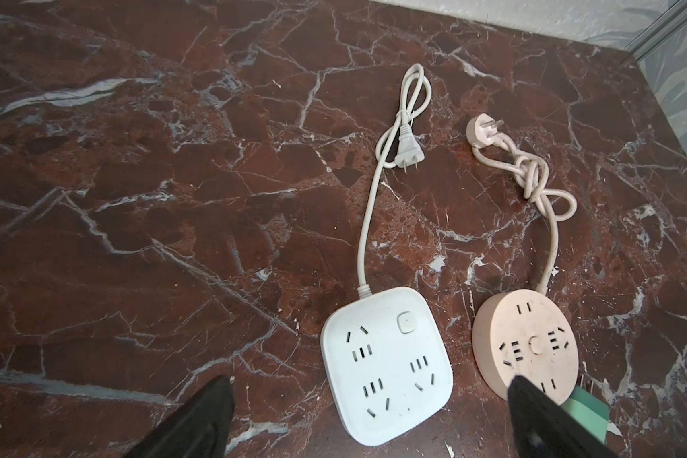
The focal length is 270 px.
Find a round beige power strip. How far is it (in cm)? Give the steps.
Pixel: (524, 343)
Opposite edges: (473, 346), (576, 346)
Size in pixels = 576 - 473 = 103 px
Real size ~ 10.7 cm
Distance = focal length * real size / size in pixels = 270 * 10.7 / 103 = 28.0 cm
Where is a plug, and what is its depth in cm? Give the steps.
Pixel: (481, 126)
Opposite edges: (467, 123), (495, 137)
Size in pixels = sqrt((495 - 467)**2 + (137 - 123)**2) = 31 px
Real size ~ 3.8 cm
Distance = focal length * real size / size in pixels = 270 * 3.8 / 31 = 33.1 cm
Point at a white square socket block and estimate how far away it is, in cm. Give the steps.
Pixel: (387, 364)
Opposite edges: (330, 386), (443, 344)
Size in pixels = sqrt((443 - 330)**2 + (386 - 344)**2) = 121 px
Real size ~ 9.9 cm
Distance = focal length * real size / size in pixels = 270 * 9.9 / 121 = 22.1 cm
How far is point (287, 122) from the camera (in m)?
0.29
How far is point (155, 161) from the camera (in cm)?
24.5
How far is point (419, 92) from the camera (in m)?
0.36
